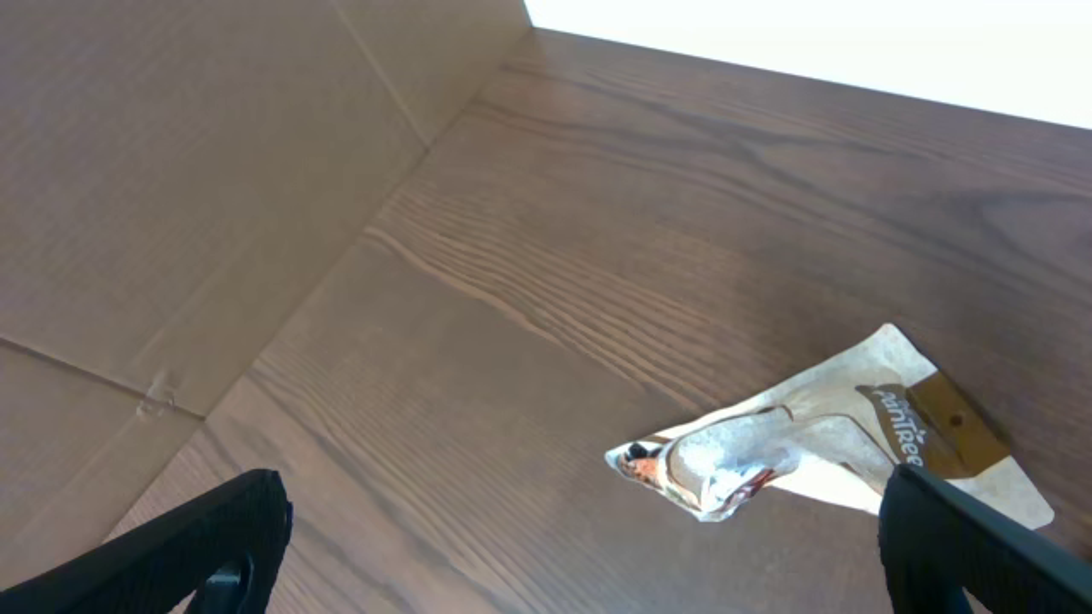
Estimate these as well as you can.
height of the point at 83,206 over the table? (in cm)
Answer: approximately 21.1 centimetres
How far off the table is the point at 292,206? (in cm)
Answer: approximately 8.3 centimetres
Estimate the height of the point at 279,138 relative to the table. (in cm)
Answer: approximately 13.6 centimetres
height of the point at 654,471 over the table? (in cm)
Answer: approximately 4.0 centimetres
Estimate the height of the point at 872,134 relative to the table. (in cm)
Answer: approximately 0.0 centimetres
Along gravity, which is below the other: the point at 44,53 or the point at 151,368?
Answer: the point at 151,368
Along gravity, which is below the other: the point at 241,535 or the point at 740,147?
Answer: the point at 740,147
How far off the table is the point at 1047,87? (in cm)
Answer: approximately 2.8 centimetres
